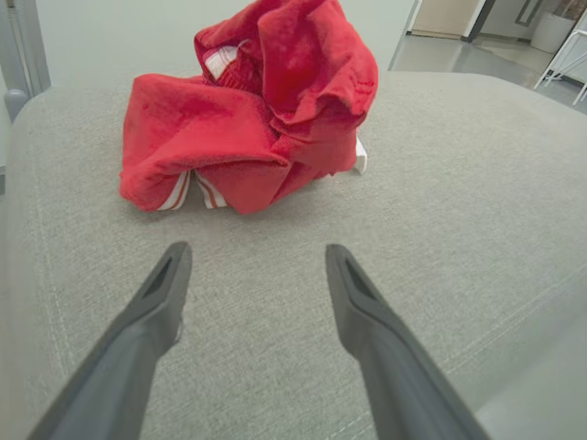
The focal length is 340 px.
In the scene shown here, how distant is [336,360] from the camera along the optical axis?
20.1 cm

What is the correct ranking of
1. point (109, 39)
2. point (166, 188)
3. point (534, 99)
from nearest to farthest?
1. point (166, 188)
2. point (109, 39)
3. point (534, 99)

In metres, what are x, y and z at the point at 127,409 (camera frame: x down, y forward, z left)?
(0.037, 0.061, 0.032)

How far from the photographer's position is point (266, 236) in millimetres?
246

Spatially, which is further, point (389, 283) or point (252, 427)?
point (389, 283)

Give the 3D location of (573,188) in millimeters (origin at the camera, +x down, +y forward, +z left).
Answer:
(-39, 457, -340)

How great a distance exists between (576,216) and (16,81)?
34.39 inches

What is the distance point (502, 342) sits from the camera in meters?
0.273

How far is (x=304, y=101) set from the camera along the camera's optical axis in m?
0.197

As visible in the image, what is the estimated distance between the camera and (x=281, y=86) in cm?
20.9

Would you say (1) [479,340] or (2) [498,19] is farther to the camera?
(2) [498,19]

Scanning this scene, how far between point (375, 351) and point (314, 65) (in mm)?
168

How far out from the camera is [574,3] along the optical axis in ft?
12.056

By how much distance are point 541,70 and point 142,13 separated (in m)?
3.749

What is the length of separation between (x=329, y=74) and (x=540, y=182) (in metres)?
0.371

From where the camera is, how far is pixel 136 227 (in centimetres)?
23.0

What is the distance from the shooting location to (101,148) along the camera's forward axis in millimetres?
292

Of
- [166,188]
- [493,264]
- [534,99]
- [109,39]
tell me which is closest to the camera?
[166,188]

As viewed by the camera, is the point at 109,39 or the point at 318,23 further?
the point at 109,39

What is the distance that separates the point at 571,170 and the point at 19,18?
88.1cm

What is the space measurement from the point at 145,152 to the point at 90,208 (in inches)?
2.38

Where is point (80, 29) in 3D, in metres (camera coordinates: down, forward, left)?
(-0.356, 0.573, 0.392)

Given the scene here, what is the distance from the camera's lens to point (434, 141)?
44.3cm
